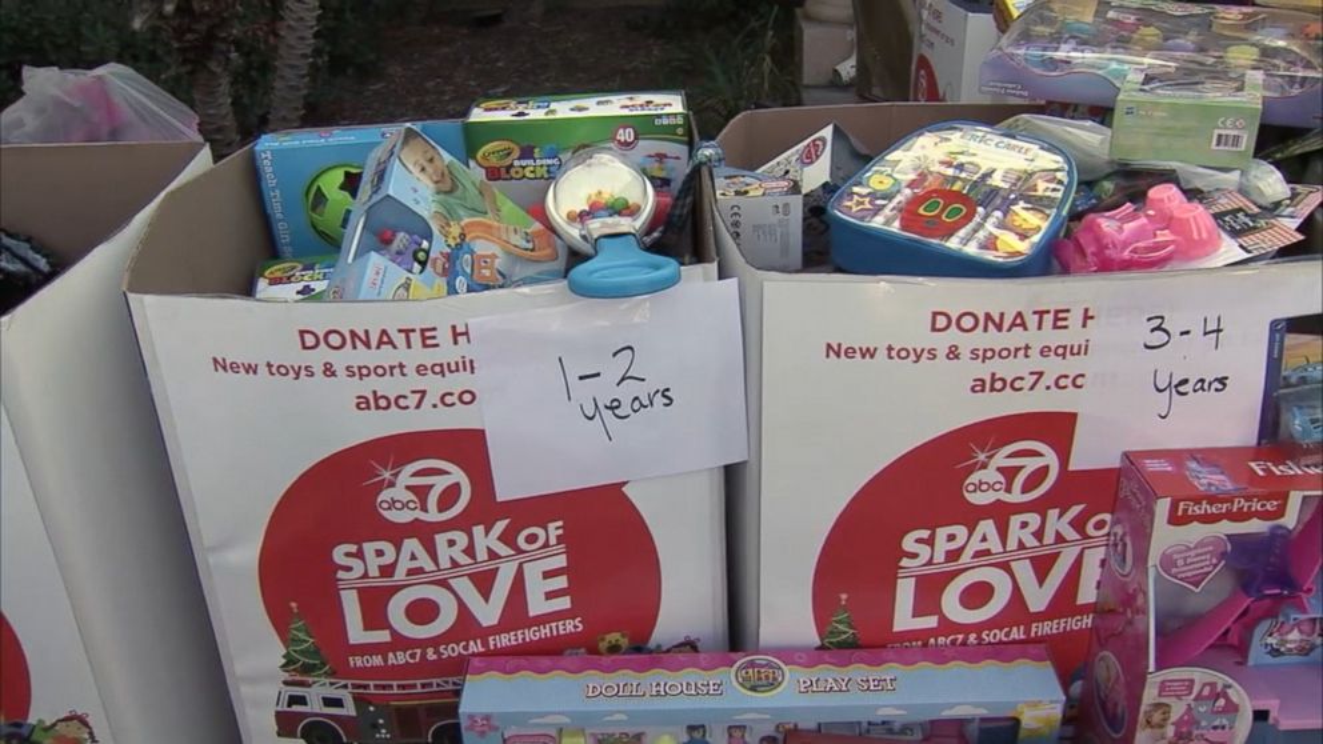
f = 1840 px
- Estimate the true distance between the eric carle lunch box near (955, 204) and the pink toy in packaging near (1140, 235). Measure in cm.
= 19.5
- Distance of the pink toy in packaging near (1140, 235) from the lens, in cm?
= 189.3
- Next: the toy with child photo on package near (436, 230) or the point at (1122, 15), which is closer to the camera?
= toy with child photo on package near (436, 230)
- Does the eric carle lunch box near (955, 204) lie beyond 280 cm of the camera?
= No
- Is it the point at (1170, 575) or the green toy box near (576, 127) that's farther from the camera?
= green toy box near (576, 127)
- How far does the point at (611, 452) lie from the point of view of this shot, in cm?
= 192.1
